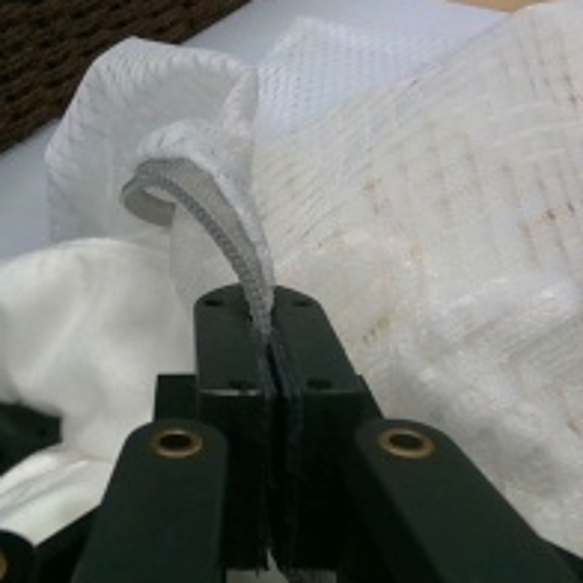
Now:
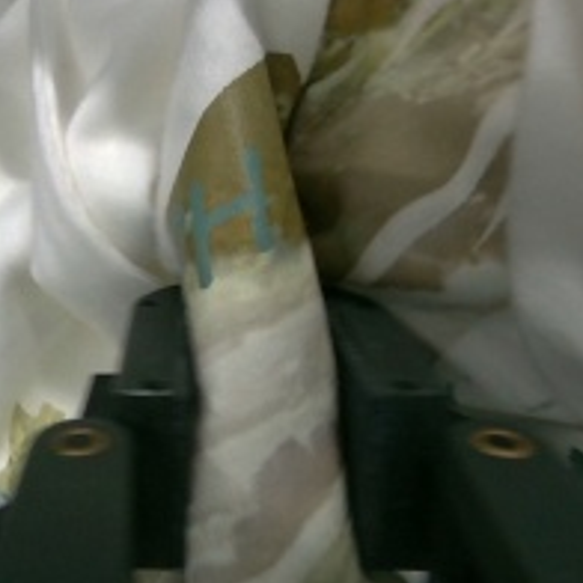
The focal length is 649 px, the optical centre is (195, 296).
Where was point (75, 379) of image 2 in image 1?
hidden
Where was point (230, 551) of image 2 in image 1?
out of view
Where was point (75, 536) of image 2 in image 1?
on the gripper
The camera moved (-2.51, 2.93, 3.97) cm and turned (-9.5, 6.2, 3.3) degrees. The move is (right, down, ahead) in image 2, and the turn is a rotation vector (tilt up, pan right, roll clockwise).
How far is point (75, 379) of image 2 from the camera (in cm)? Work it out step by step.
In image 1: hidden, so can't triangulate
Estimated depth ≈ 11.8 cm
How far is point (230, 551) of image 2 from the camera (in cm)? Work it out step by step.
In image 1: out of view, so can't triangulate
Estimated depth ≈ 7.6 cm
